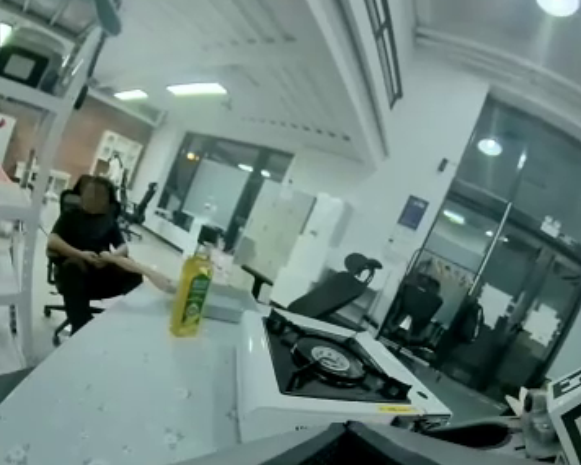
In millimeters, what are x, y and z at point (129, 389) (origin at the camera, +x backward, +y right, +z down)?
(-250, -212, 178)

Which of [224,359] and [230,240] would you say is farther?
[230,240]

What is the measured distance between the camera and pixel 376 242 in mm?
3338

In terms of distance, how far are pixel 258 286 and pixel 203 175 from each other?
4502mm

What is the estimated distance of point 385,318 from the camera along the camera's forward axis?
3.013 m

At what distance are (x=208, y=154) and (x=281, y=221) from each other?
3018 millimetres

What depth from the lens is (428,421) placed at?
250 millimetres

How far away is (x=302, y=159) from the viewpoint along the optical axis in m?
4.172

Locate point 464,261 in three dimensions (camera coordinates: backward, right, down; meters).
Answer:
(-2.920, 2.396, 0.297)

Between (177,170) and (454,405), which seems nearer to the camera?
(454,405)

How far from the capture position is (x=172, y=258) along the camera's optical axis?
14.046ft

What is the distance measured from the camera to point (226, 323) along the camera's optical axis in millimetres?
535

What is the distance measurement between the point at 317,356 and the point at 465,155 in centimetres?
415.1

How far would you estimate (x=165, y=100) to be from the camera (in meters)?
5.075

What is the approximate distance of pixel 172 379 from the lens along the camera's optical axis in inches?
11.78

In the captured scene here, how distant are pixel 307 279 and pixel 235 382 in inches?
114.66

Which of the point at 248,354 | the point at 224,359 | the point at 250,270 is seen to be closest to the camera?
the point at 248,354

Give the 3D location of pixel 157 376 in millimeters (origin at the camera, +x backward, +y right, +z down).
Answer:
(-295, -195, 186)

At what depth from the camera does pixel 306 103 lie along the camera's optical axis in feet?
11.046

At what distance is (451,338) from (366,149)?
2.836 meters

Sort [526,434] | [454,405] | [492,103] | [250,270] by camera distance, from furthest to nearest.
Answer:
[492,103], [454,405], [250,270], [526,434]

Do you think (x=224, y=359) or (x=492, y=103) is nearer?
(x=224, y=359)

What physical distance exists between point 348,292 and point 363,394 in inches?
39.05
